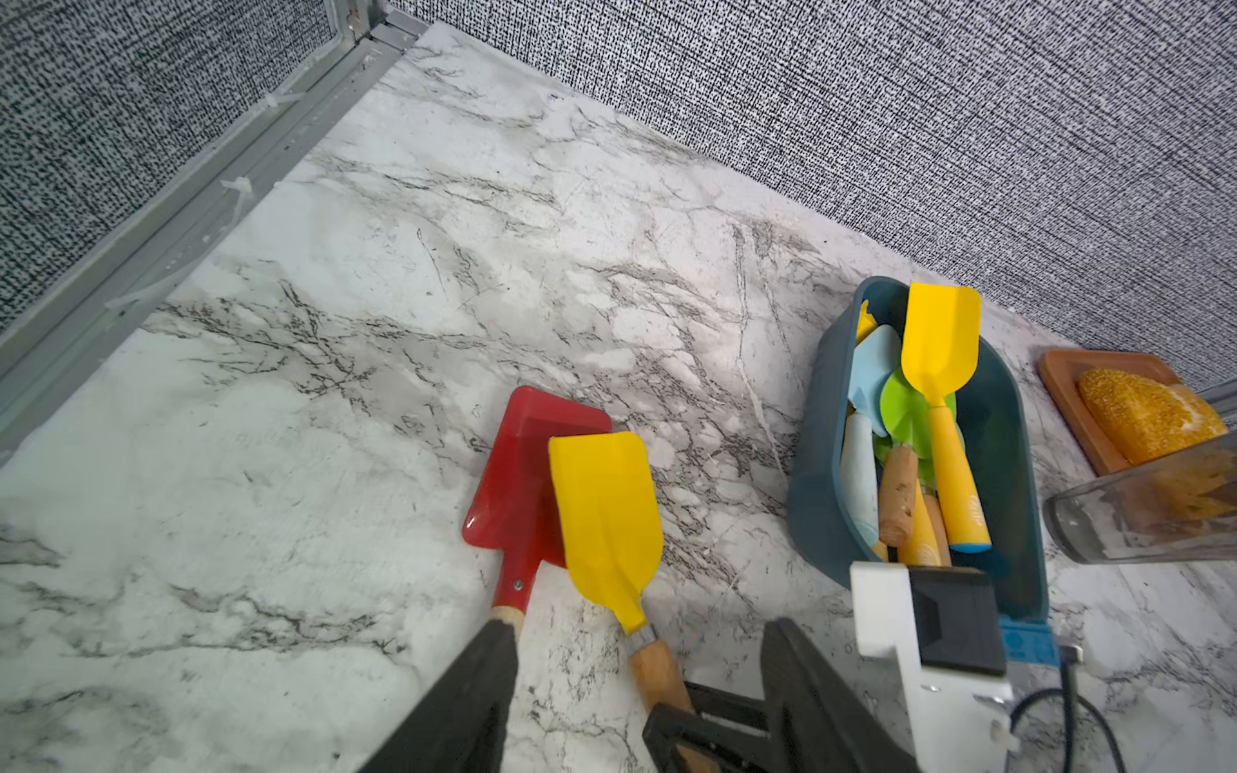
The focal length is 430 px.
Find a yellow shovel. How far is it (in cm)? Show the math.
Pixel: (599, 465)
Opposite edges: (573, 582), (657, 568)
Apparent size = sqrt((657 - 573)^2 + (582 - 568)^2) = 85 px
Real size ≈ 4.4 cm
Depth = focal length * real size / apparent size = 430 * 4.4 / 85 = 22.3 cm
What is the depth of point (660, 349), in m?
0.327
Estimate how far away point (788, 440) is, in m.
0.331
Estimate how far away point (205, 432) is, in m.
0.211
